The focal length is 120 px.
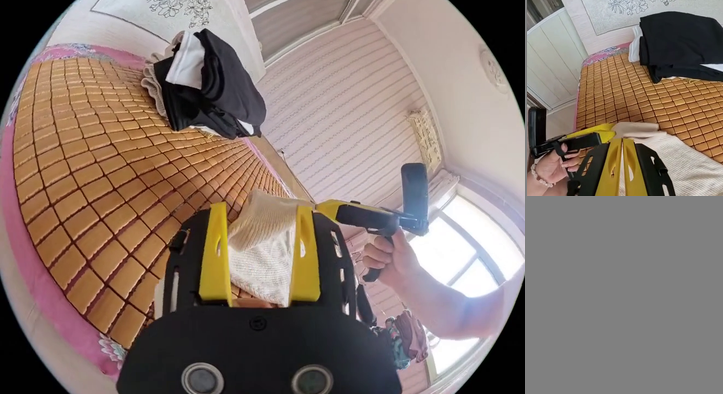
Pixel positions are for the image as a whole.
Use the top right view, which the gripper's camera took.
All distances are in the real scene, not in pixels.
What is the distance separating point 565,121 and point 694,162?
127.3cm

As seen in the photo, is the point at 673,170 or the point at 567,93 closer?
the point at 673,170

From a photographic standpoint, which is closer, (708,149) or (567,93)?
(708,149)

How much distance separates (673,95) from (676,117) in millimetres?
89

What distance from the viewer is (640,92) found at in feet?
1.389

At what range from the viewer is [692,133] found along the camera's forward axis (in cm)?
28.5

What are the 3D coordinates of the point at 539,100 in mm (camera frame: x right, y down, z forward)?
(-992, -40, 1188)

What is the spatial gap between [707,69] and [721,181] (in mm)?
321

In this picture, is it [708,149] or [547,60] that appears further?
[547,60]

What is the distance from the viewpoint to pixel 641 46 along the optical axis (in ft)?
1.110

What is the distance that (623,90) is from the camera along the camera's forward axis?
446 millimetres

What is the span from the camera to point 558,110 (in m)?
1.323

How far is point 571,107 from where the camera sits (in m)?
1.295

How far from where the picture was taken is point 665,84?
1.409 feet

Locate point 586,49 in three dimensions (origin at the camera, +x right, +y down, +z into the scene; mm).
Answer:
(-245, -339, 761)

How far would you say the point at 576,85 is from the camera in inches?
45.90

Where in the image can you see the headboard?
(678, 2)

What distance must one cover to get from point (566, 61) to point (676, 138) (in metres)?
1.038
